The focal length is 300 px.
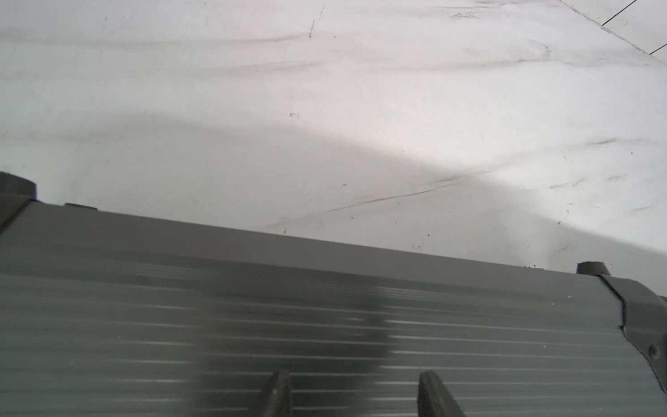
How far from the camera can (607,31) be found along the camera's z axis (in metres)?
0.354

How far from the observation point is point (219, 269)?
0.105 m

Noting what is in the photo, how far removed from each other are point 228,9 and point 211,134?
90 millimetres

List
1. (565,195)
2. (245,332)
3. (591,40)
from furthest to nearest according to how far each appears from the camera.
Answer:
(591,40)
(565,195)
(245,332)

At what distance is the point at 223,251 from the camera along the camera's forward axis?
108mm

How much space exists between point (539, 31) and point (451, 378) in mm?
343

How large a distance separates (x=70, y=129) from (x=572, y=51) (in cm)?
44.8

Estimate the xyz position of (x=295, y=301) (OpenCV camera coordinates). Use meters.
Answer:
(-0.014, 0.032, 0.110)

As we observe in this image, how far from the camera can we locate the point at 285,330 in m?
0.108

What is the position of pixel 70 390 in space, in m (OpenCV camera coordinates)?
(-0.080, 0.052, 0.091)

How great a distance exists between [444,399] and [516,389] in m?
0.072

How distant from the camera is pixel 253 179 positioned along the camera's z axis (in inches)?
8.03

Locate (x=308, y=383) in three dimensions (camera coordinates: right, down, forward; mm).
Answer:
(-9, 59, 108)

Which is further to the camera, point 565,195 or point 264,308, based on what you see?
point 565,195

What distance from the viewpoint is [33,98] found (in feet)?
0.580

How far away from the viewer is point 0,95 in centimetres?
17.3

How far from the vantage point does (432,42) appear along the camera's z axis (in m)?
0.263

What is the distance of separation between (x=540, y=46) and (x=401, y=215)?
0.237 meters

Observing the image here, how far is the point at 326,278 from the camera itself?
11.3 centimetres

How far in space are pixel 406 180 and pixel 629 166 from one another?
0.855ft

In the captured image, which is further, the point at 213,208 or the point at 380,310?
the point at 213,208

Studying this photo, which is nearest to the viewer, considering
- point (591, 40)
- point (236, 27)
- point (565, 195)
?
point (236, 27)

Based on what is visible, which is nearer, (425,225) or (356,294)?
(356,294)
